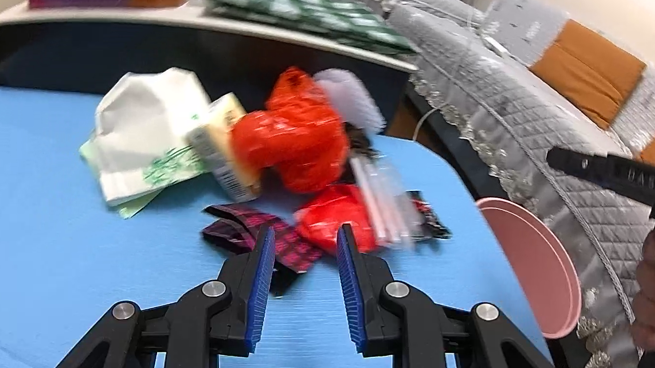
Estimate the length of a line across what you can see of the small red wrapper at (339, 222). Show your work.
Physical size ≈ 5.4 cm
Edges: (300, 235), (368, 213)
Apparent size = √((368 - 300)² + (235 - 213)²) = 71 px
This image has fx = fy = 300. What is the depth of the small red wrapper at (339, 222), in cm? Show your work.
Distance = focal length × physical size / apparent size = 300 × 5.4 / 71 = 22.8 cm
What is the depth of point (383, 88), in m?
0.345
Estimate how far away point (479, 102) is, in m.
0.837
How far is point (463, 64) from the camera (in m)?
0.927
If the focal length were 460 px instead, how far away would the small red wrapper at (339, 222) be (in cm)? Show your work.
Distance = focal length × physical size / apparent size = 460 × 5.4 / 71 = 35.0 cm
